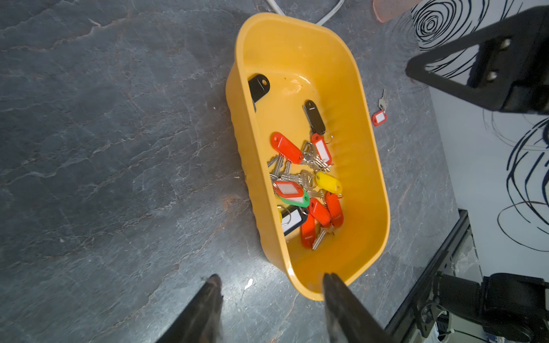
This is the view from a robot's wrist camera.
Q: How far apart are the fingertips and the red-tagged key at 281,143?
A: 16.0 centimeters
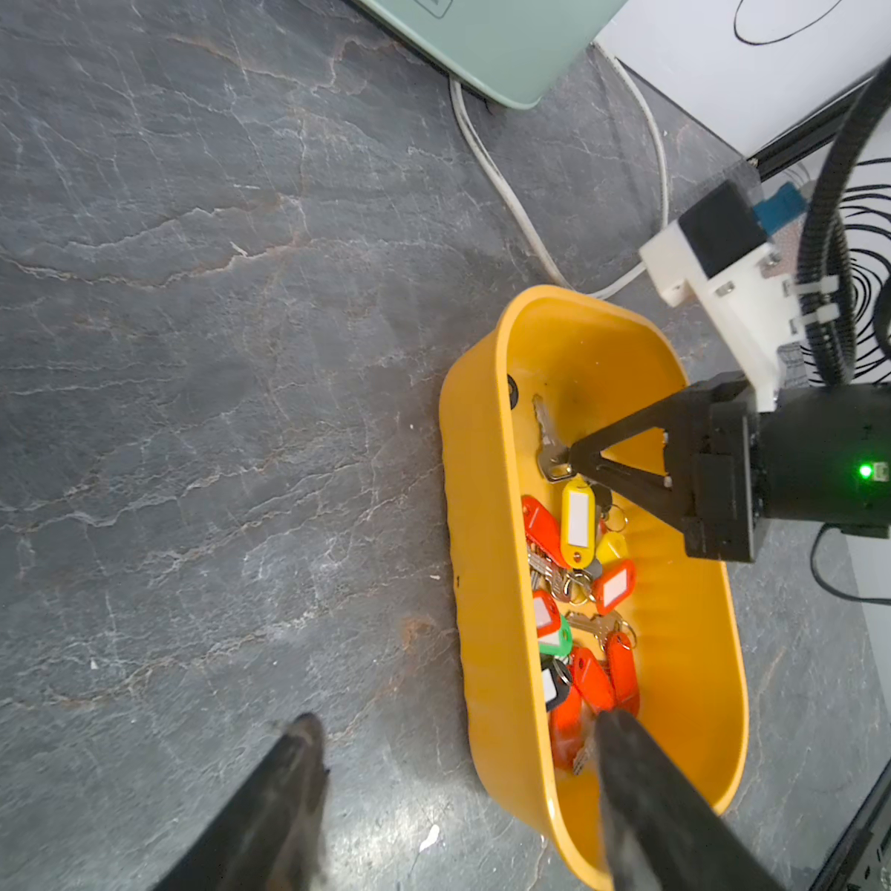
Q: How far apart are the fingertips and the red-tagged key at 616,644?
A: 23.8 centimeters
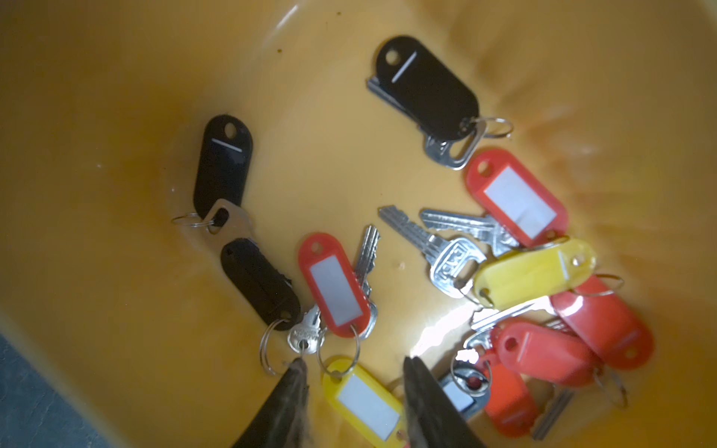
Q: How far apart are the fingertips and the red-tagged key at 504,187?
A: 9.2 centimeters
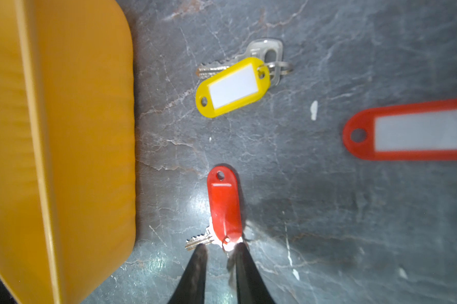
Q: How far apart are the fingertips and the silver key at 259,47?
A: 10.4 centimeters
